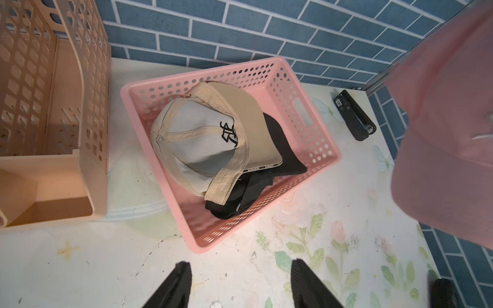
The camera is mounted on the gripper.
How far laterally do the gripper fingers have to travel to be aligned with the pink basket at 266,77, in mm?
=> 63mm to the right
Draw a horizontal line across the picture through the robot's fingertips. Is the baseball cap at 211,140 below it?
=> No
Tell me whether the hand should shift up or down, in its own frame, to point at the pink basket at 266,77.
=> Up
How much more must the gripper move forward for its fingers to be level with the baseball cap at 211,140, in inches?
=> Approx. 8.5in
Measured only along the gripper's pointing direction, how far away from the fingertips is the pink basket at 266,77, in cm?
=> Approx. 41.6cm
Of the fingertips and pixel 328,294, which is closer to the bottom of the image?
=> Pixel 328,294
